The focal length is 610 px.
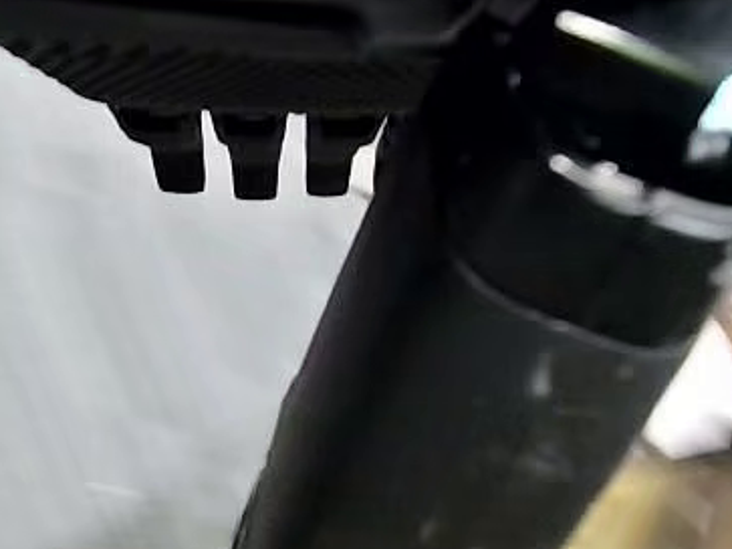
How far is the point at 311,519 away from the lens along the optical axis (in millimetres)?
75

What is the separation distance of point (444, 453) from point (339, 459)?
12 mm

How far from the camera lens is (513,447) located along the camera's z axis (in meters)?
0.062

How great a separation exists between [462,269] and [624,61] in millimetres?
21

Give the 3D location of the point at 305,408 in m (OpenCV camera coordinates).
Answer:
(-0.007, 0.016, 0.072)

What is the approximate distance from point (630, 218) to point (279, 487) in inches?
2.09

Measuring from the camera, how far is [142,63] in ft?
0.214

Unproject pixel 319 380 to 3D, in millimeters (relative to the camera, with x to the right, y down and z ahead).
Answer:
(-5, 12, 69)

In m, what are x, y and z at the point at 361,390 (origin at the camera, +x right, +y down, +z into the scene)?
(0.000, 0.012, 0.064)

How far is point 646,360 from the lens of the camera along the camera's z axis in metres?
0.058

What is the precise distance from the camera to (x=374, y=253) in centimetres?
6.2

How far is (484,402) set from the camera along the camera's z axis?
2.38 inches

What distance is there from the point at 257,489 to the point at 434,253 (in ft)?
0.179

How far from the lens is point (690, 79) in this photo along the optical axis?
0.052 metres

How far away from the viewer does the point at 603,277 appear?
0.175 feet

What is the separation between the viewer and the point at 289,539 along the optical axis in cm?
7.9

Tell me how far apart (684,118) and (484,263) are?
1.9 cm
